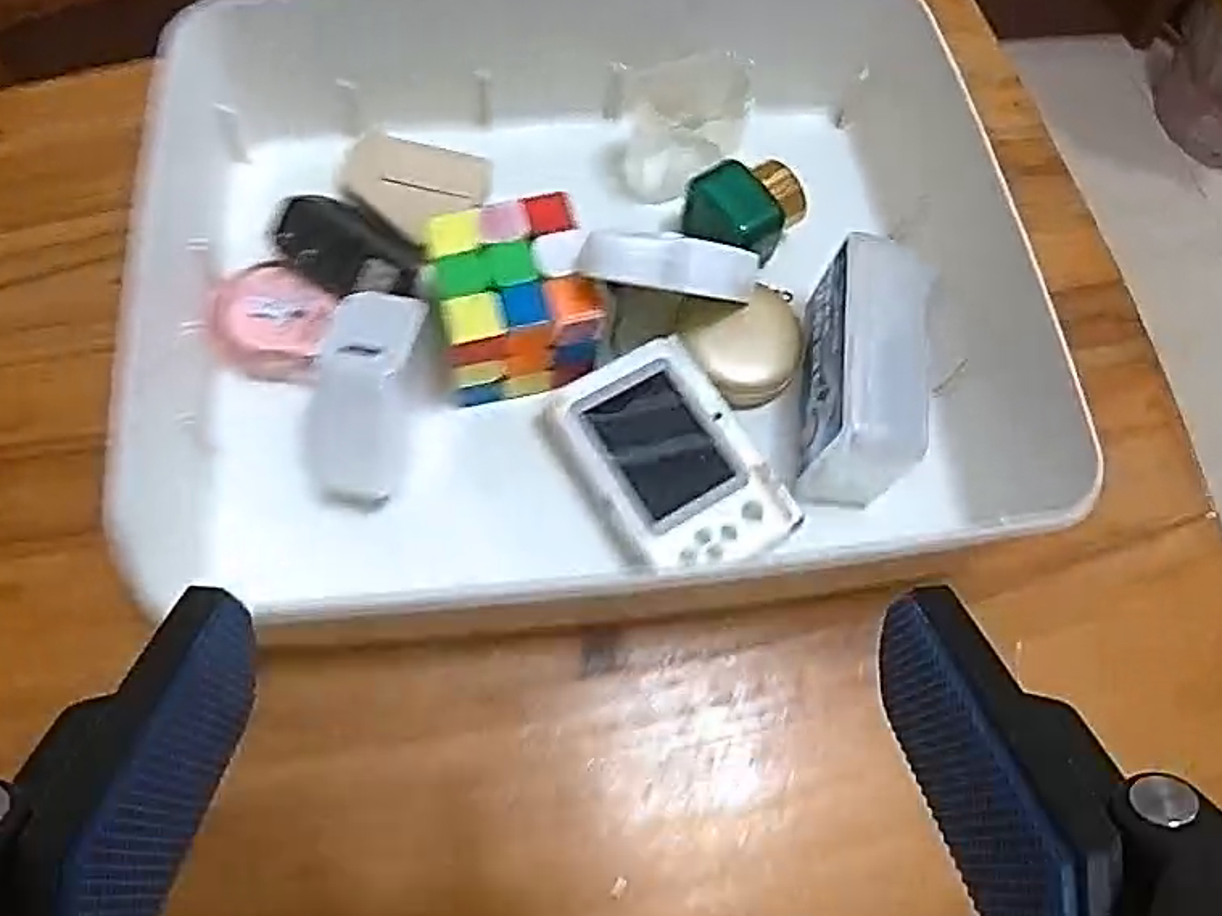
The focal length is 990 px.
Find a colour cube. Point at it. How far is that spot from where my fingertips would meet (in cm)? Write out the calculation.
Where the fingertips would meet: at (557, 599), depth ≈ 13.1 cm
Colour cube: at (516, 329), depth ≈ 33.4 cm
Forward = object depth - fingertip depth = 33.4 - 13.1 = 20.3 cm
Right of the fingertips ≈ -1.4 cm
Down from the fingertips ≈ -3.9 cm
Straight-line distance = sqrt(forward^2 + right^2 + down^2) = sqrt(20.3^2 + (-1.4)^2 + (-3.9)^2) = 20.7 cm
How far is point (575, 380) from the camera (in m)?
0.379
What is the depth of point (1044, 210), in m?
0.440
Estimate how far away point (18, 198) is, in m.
0.415
